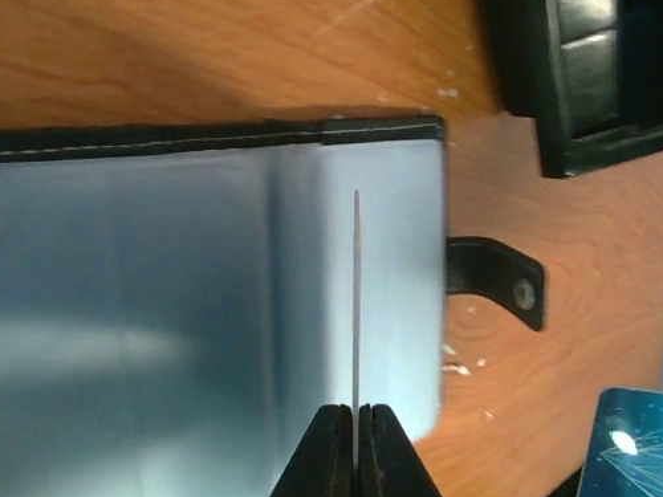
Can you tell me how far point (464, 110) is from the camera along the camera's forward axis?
0.584ft

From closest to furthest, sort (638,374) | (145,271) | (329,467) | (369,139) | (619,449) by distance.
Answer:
(329,467) → (145,271) → (619,449) → (369,139) → (638,374)

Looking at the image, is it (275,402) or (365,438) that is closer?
(365,438)

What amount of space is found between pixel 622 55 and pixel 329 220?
10.6 centimetres

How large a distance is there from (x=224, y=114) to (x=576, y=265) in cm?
24.6

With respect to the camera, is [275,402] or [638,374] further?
[638,374]

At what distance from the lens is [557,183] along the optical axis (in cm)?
25.1

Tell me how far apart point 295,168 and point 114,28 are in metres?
0.044

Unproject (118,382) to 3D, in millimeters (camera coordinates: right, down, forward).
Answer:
(-37, 23, 91)

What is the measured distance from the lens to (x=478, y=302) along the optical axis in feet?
0.691

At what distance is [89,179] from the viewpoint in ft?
0.268

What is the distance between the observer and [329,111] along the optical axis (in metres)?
0.132

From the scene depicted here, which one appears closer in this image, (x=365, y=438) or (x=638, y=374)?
(x=365, y=438)

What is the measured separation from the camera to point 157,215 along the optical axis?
9.1cm

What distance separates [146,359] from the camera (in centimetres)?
9.4

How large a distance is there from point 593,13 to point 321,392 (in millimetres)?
129

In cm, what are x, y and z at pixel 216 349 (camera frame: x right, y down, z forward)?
(-2.3, 2.0, 10.5)

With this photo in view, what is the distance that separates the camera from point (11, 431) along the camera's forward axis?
0.080 m

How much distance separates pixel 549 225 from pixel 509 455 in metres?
0.120

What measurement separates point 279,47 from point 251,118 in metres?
0.018

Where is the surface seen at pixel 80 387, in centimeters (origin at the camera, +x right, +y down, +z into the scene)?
(-4.2, 2.3, 8.6)

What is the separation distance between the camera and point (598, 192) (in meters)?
0.299

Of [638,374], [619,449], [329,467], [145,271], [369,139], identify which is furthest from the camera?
[638,374]
